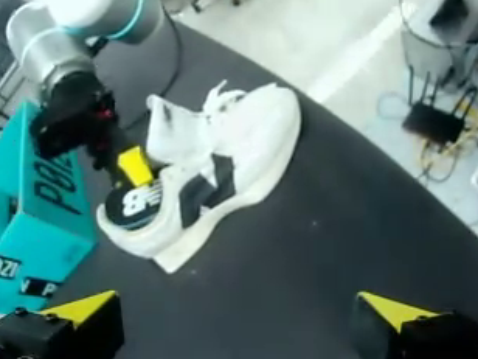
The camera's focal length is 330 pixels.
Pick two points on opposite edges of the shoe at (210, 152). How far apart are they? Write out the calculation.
Actual size ≈ 23.8 cm
Edges: (155, 259), (241, 94)
Size in pixels = √((241 - 155)² + (259 - 94)²) = 186 px
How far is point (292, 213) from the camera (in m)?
0.376
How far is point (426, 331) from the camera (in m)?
0.071
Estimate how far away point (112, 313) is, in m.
0.094
